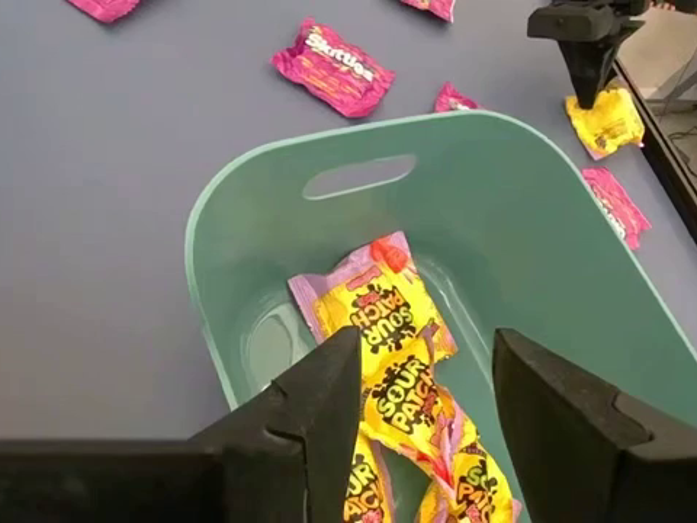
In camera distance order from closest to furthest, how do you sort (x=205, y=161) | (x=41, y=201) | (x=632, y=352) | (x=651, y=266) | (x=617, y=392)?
(x=617, y=392) → (x=632, y=352) → (x=41, y=201) → (x=205, y=161) → (x=651, y=266)

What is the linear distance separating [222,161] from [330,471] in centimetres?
26.8

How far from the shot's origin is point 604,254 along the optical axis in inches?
8.66

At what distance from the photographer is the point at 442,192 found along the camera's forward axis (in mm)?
260

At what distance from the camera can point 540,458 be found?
0.08 meters

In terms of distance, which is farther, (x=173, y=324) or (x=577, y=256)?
(x=173, y=324)

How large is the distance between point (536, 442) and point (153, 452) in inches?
2.63

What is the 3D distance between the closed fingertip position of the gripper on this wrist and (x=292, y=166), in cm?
11.0

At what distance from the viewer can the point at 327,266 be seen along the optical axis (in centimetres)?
28.7

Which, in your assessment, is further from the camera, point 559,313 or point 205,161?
point 205,161

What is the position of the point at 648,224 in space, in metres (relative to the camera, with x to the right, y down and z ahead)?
(0.271, -0.034, 0.399)

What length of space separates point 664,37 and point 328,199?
3001mm

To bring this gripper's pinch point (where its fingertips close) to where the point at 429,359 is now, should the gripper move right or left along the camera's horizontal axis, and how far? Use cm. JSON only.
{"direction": "right", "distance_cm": 2.4}

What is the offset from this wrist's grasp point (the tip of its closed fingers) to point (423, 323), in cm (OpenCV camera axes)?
(2.5, 1.8, 17.3)

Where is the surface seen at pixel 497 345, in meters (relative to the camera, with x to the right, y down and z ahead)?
(0.033, 0.018, 0.101)

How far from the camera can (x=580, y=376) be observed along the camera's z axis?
7.6 cm

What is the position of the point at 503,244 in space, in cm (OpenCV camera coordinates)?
(9.1, -1.0, 26.9)

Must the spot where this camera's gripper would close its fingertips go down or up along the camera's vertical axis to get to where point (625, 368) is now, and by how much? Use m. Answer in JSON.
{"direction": "down", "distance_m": 0.035}

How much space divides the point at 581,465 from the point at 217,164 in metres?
0.28

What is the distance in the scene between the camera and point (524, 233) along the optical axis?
255 millimetres

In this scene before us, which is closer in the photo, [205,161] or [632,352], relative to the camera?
[632,352]

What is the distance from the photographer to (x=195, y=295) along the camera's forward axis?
15.7 cm

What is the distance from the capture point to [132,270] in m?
0.27

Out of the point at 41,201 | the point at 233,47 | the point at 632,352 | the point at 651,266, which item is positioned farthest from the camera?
the point at 651,266

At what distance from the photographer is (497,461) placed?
10.66 inches

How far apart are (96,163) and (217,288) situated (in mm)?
144

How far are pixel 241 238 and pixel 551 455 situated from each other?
6.28 inches
